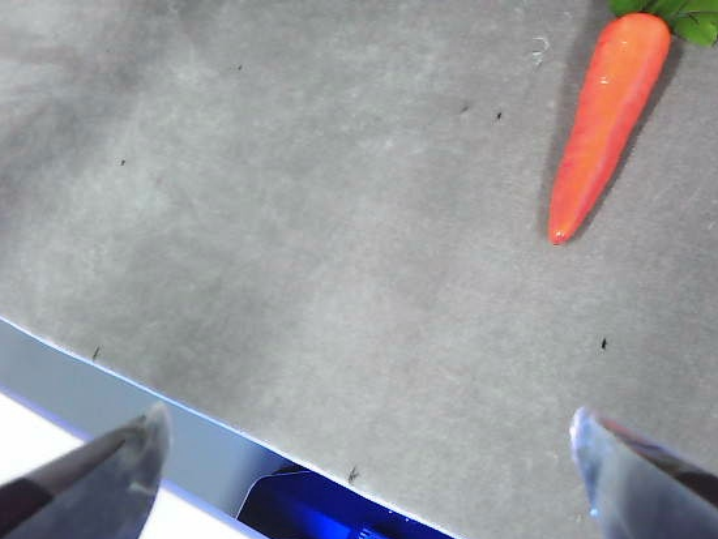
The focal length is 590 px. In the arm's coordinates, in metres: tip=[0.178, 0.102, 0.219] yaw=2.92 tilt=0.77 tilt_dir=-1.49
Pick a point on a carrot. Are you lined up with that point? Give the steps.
Carrot: at (607, 118)
Spot straight below the gripper: (478, 488)
Gap right in the image ≈ 0.089 m
Gap up in the image ≈ 0.201 m
Image right, in the arm's axes = (cos(yaw), sin(yaw)) = (cos(2.92), sin(2.92)) = (-0.976, 0.220)
Image up, in the arm's axes = (-sin(yaw), cos(yaw)) = (-0.220, -0.976)
Move = gap right · image right + gap up · image up = 0.089 · (-0.976, 0.220) + 0.201 · (-0.220, -0.976) = (-0.131, -0.177) m
New position = tip + move = (0.178, 0.102) + (-0.131, -0.177) = (0.047, -0.075) m
Distance to move = √((-0.131)² + (-0.177)²) = 0.220 m
Lined up (within 0.02 m)? 0.220 ≥ 0.02, so no
